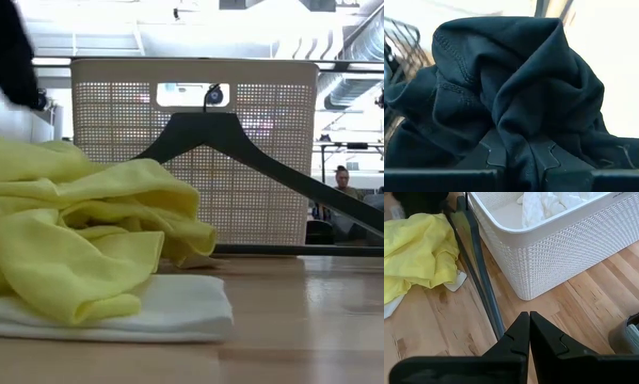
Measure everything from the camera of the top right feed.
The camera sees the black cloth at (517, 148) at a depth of 8.0 centimeters.
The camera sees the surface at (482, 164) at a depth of 5.8 centimeters.
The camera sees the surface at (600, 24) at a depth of 42.7 centimeters.
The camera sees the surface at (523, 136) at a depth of 8.3 centimeters.
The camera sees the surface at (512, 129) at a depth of 9.0 centimeters.
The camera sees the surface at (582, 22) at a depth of 42.9 centimeters.
